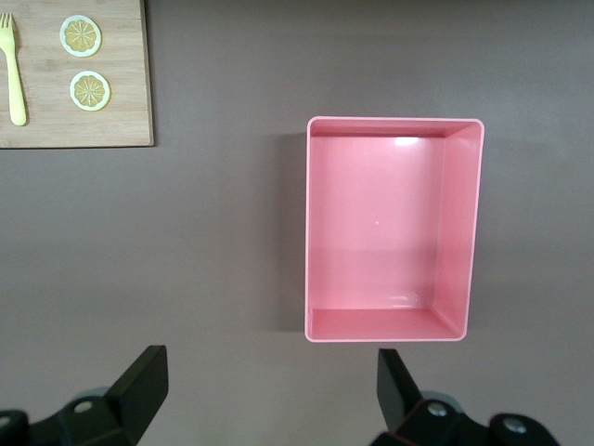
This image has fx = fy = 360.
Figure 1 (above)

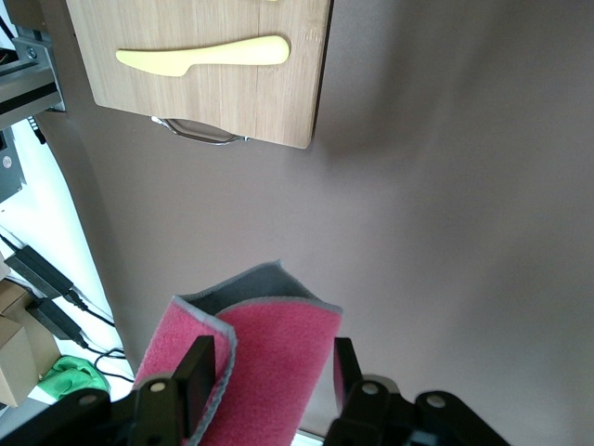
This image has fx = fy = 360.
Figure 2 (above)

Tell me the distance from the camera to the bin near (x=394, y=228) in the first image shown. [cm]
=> 60.2 cm
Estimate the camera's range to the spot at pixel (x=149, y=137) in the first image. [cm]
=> 56.0 cm
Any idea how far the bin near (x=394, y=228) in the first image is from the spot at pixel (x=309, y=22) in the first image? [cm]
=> 35.1 cm
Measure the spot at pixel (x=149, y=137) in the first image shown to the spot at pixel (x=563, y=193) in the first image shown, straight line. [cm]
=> 68.6 cm
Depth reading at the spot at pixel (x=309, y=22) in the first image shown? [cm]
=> 54.8 cm
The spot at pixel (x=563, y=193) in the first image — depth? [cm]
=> 59.9 cm
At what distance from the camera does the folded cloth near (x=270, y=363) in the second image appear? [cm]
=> 16.1 cm
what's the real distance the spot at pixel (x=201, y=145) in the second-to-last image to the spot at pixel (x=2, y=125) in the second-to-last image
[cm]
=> 30.4 cm
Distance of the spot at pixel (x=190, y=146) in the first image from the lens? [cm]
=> 57.5 cm
